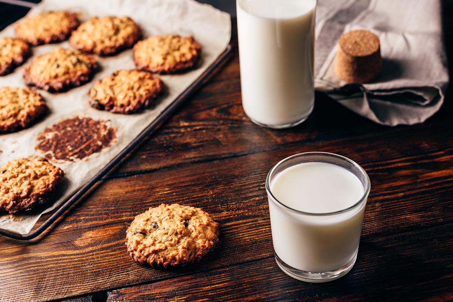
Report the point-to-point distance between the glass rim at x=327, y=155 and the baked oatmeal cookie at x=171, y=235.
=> 14.6 centimeters
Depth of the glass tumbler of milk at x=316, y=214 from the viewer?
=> 50.5 centimeters
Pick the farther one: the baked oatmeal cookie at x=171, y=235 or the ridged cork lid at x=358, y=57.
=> the ridged cork lid
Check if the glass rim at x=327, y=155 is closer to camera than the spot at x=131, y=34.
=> yes
